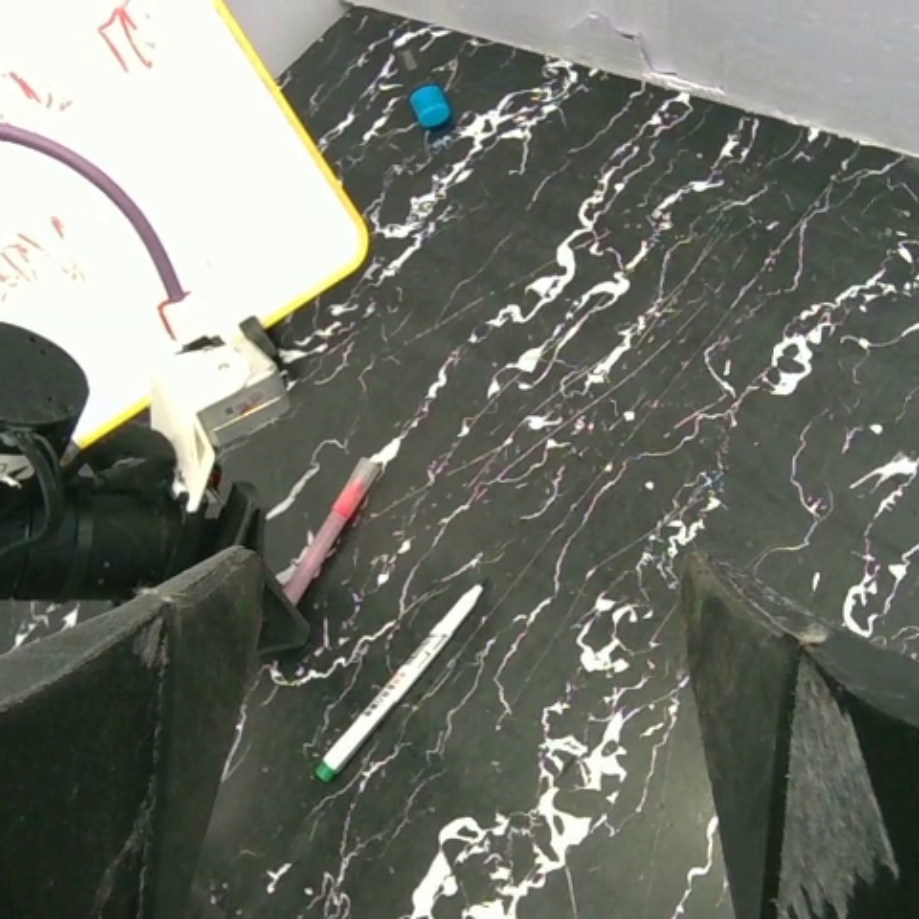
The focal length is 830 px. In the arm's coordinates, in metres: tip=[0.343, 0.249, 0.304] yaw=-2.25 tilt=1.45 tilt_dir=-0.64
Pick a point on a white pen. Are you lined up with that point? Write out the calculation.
White pen: pixel (410, 671)
Going straight down, the gripper lands at: (658, 828)
Error right in the picture ≈ -0.121 m
Error up in the picture ≈ 0.083 m
Picture right, in the arm's axes = (cos(yaw), sin(yaw)) = (cos(-2.25), sin(-2.25)) = (-0.628, -0.778)
Picture up, in the arm's axes = (-sin(yaw), cos(yaw)) = (0.778, -0.628)
Move = error right * picture right + error up * picture up = -0.121 * (-0.628, -0.778) + 0.083 * (0.778, -0.628) = (0.141, 0.042) m
New position = tip + move = (0.343, 0.249) + (0.141, 0.042) = (0.484, 0.291) m
Distance to move = sqrt(0.141^2 + 0.042^2) = 0.147 m
Lined up (within 0.02 m)? 0.147 >= 0.02, so no
